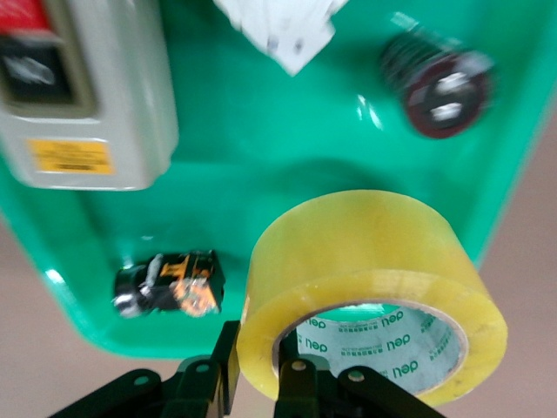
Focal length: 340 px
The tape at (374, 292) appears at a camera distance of 0.112m.
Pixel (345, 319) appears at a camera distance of 0.192m.
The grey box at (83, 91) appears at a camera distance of 0.117m.
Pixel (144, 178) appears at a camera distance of 0.140m.
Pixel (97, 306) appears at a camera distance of 0.238m.
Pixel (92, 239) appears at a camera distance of 0.221m.
